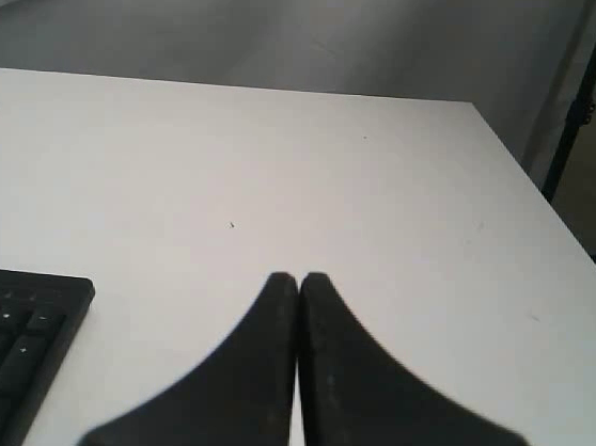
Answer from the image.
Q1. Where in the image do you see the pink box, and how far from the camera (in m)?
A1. Can't see any pink box.

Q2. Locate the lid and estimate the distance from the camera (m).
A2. Not found.

Q3. Does the photo show a keyboard?
A3. Yes.

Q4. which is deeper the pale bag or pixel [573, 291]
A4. No pale bag visible.

Q5. Is the black stand leg more than 1 meter from where the picture was taken?
A5. No.

